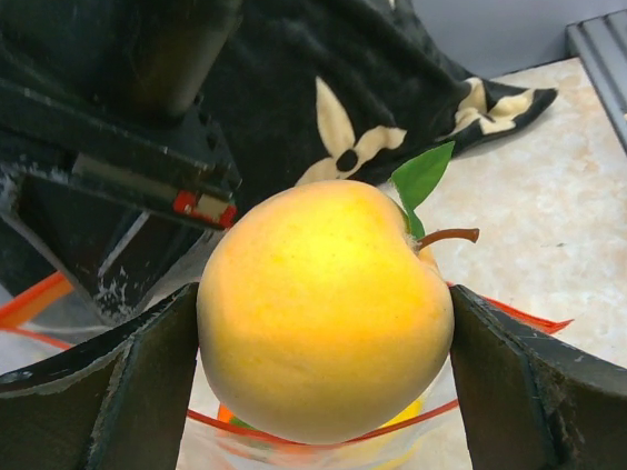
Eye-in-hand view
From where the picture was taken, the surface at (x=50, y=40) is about 11.0 centimeters away.
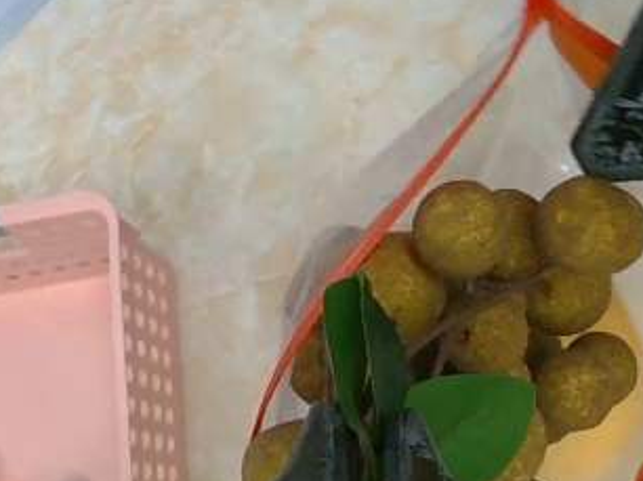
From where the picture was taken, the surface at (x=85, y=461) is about 44.5 centimeters away.
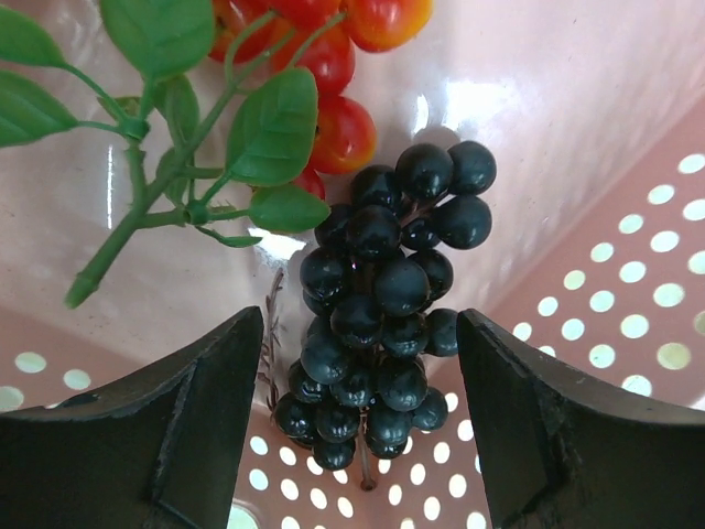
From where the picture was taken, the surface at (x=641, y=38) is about 15.2 centimeters away.
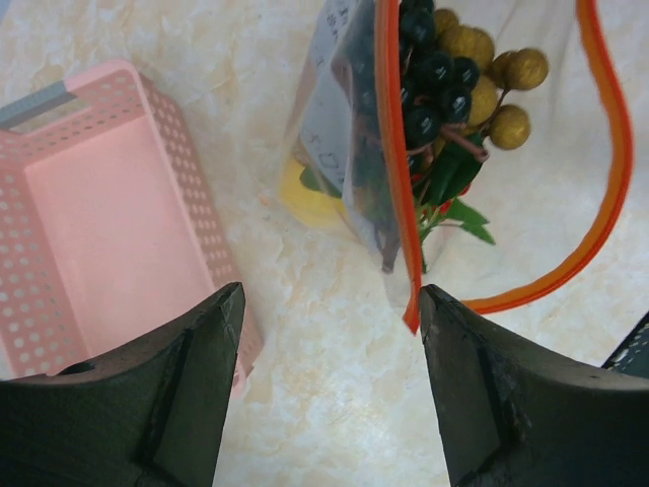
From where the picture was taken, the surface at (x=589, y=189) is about 35.4 centimeters away.
